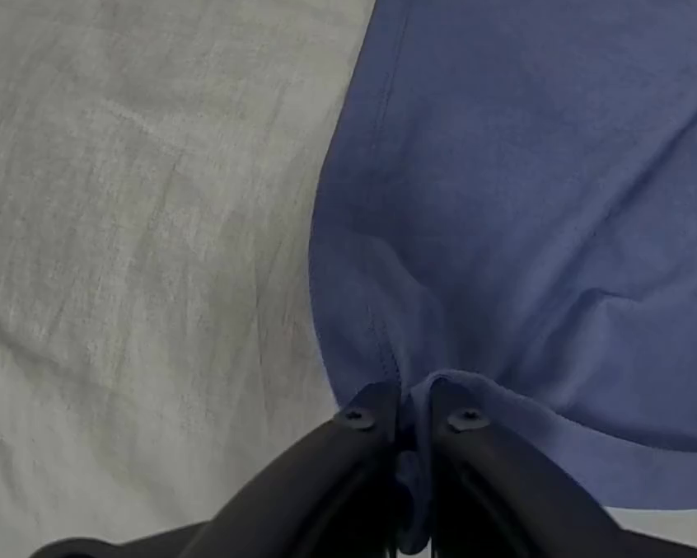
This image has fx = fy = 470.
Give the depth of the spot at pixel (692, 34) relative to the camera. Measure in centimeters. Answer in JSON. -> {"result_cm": 23.1}
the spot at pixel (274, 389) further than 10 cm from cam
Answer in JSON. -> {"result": true}
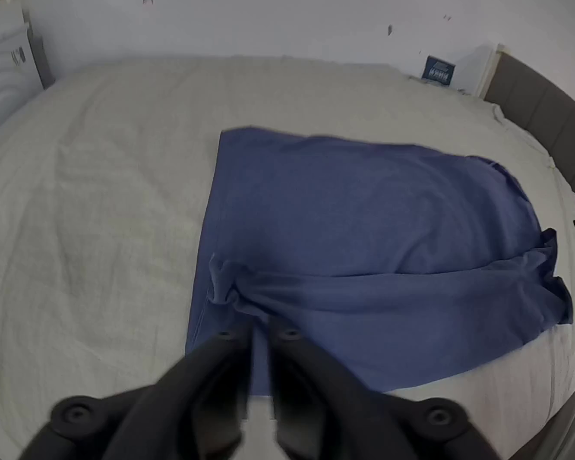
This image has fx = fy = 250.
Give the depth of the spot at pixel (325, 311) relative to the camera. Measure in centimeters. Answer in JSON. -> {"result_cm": 22.5}
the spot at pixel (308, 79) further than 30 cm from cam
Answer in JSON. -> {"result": true}
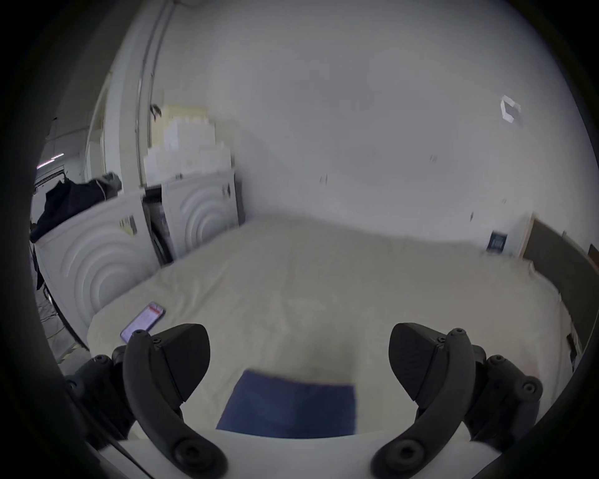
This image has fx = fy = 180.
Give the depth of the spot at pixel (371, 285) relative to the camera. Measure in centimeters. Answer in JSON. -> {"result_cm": 65.2}
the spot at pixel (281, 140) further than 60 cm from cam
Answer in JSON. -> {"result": true}
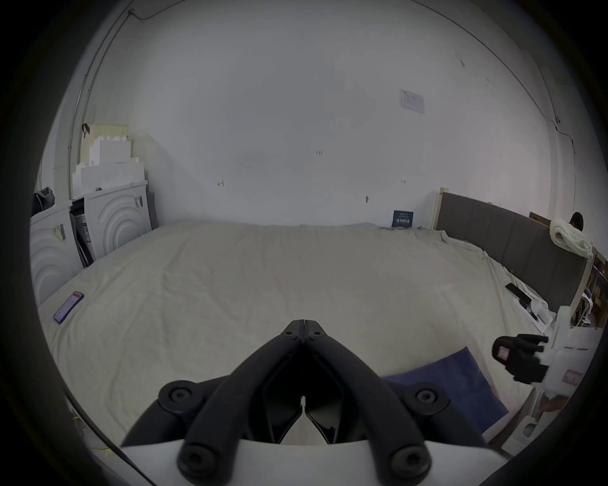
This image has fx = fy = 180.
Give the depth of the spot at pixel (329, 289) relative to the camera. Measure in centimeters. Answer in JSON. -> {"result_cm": 48.9}
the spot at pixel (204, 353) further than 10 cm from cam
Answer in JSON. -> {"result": true}
